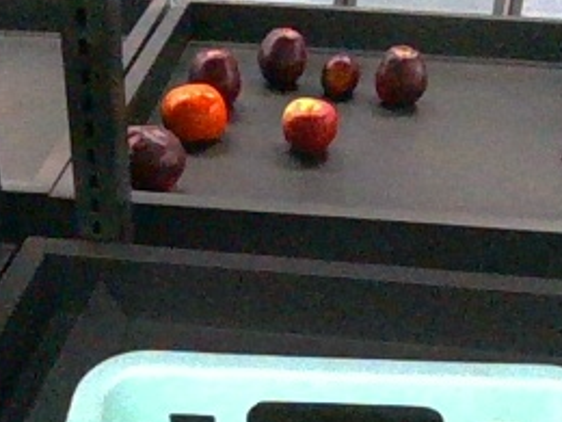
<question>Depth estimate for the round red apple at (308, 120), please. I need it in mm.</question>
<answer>1158 mm</answer>
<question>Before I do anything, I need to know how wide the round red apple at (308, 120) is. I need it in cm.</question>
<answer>7.3 cm</answer>
